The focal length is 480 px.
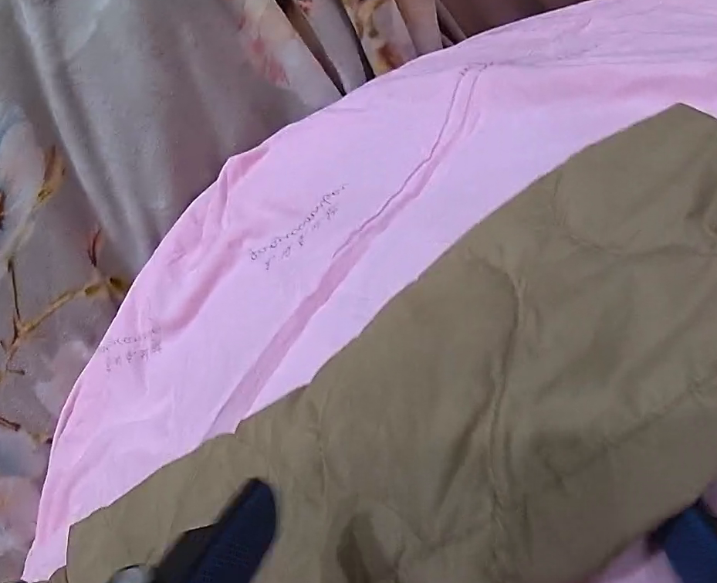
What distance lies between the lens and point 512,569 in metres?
0.088

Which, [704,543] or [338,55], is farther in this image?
[338,55]

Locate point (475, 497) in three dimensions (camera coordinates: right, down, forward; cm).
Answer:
(2.7, 5.0, 10.5)

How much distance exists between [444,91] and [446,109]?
2.4cm

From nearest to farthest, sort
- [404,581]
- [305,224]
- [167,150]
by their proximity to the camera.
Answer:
[404,581]
[305,224]
[167,150]

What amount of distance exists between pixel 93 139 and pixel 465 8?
1.370 feet

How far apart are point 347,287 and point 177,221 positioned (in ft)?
0.926

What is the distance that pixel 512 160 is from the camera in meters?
0.215

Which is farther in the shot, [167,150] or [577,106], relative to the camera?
[167,150]

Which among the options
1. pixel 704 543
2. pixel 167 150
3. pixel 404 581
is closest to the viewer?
pixel 704 543

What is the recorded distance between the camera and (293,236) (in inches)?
14.15

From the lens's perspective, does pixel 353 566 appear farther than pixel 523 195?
No

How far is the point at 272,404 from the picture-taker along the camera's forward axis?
213 millimetres

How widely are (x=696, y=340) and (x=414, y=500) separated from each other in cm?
8.4

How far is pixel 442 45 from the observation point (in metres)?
0.459

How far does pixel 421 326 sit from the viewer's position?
157 millimetres

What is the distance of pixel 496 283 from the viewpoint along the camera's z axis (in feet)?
0.466

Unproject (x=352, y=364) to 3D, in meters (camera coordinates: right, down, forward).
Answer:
(-0.003, 0.027, 0.178)

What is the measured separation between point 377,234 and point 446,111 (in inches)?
4.01

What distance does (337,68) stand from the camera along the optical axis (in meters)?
0.454

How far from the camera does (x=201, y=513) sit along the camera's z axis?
0.624 feet

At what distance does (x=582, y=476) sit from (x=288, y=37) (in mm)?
463

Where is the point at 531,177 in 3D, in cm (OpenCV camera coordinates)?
(7.5, -5.3, 19.7)
